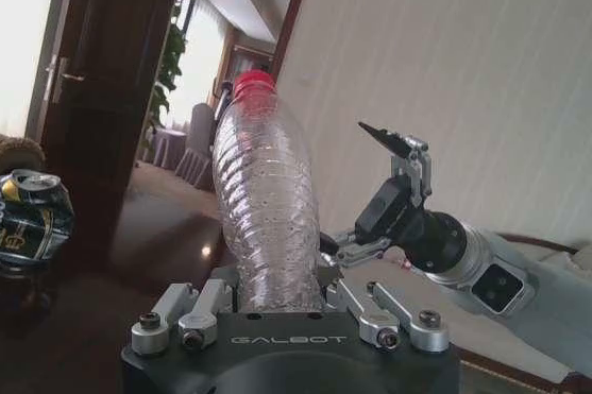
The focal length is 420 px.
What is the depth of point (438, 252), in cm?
42.6
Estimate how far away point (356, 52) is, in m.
2.521
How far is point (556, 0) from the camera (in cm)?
233.9
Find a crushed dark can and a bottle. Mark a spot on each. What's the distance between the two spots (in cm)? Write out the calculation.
Crushed dark can: pixel (29, 217), depth ≈ 47.0 cm
Bottle: pixel (259, 156), depth ≈ 21.2 cm
Offset across the image ≈ 26.2 cm
Depth offset = 47.0 − 21.2 = 25.8 cm
Distance = √(offset across the image² + depth offset²) = √(26.2² + 25.8²) = 36.8 cm
